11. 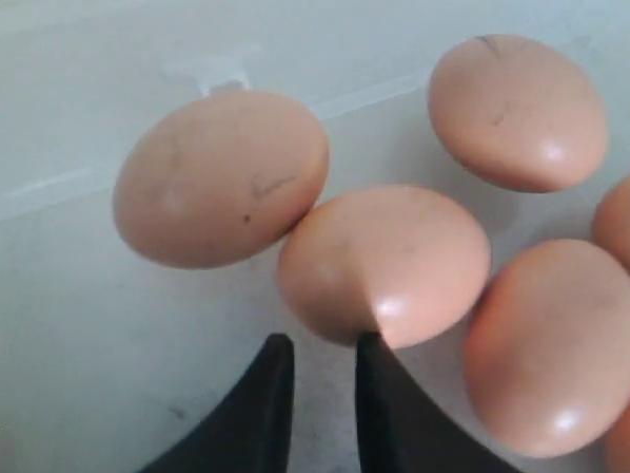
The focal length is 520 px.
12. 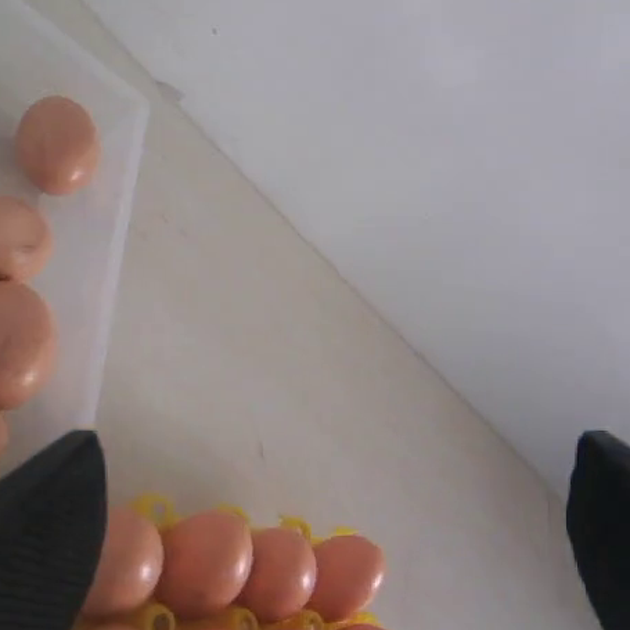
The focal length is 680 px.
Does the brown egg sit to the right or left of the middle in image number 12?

left

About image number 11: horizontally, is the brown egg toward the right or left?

right

